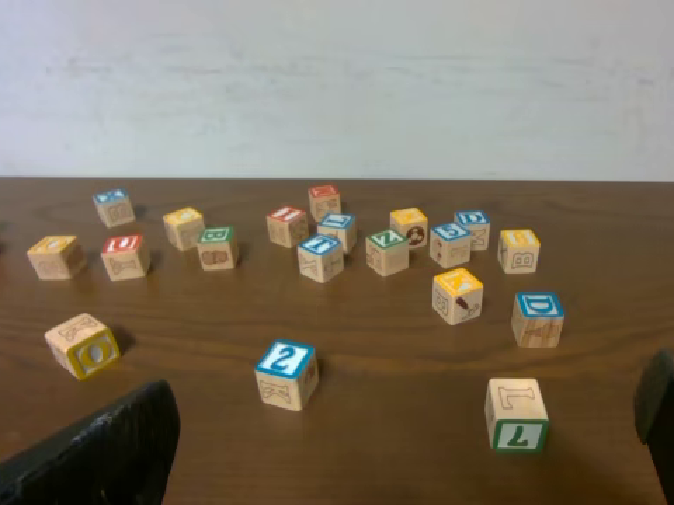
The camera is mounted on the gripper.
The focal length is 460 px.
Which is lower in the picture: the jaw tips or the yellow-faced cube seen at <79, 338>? The jaw tips.
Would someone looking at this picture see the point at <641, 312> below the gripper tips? No.
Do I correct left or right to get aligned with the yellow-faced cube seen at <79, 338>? Left.
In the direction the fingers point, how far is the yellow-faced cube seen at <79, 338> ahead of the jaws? 18.4 cm.
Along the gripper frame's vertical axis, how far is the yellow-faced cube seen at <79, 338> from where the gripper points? Down: 11.3 cm.
